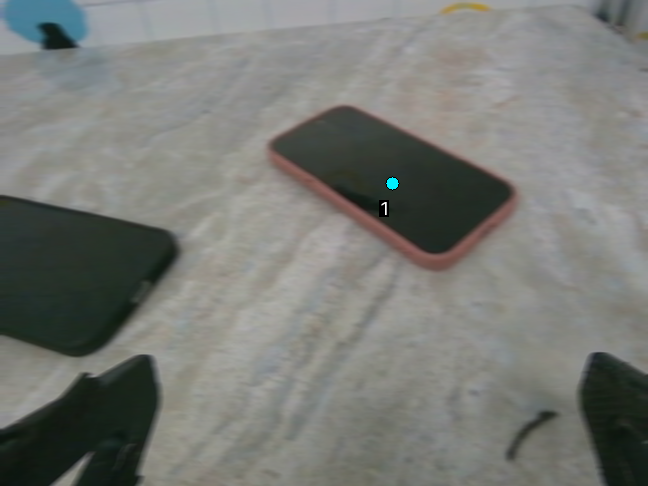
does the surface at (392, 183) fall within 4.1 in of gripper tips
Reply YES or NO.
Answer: NO
